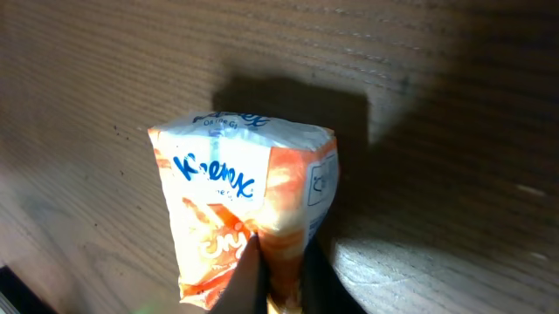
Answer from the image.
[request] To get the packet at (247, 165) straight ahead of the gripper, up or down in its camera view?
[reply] up
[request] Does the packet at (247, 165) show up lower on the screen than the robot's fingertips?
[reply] no
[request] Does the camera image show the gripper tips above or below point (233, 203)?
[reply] below
